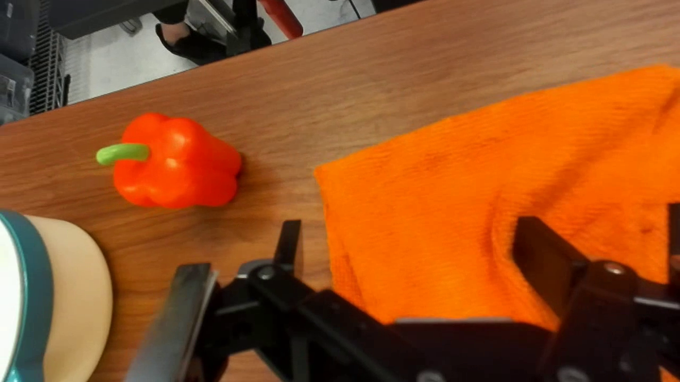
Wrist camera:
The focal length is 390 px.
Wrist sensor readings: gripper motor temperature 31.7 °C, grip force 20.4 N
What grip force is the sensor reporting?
20.4 N
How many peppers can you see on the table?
There is one pepper on the table.
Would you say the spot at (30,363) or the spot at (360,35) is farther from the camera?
The spot at (360,35).
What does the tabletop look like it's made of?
It looks like wood, or a wood-grain laminate.
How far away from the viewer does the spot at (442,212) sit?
0.185 m.
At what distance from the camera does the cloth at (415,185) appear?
0.192 m.
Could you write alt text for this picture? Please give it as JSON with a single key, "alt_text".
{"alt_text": "A robot gripper above a brown wood-grain table with an orange cloth, a red pepper with a green stem, and part of a cream and teal container."}
